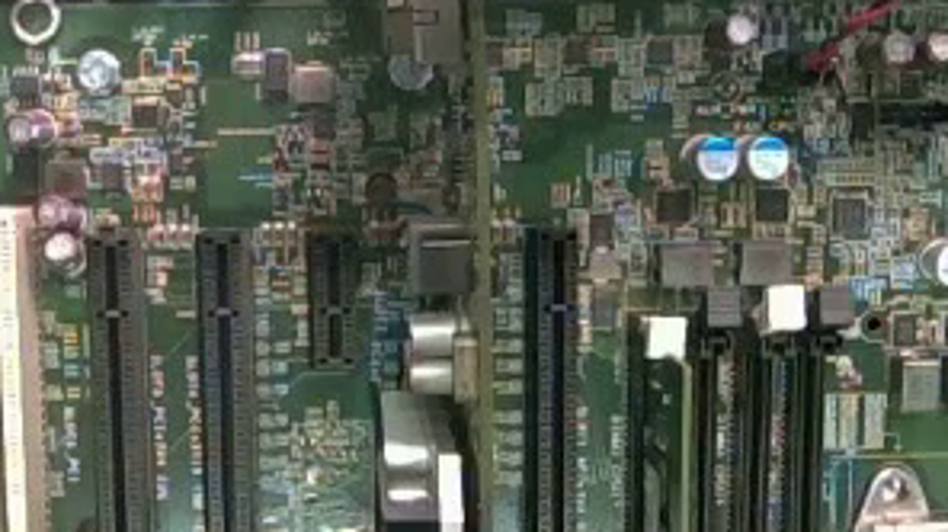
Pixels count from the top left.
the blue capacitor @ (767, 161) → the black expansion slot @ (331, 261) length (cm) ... 8.2
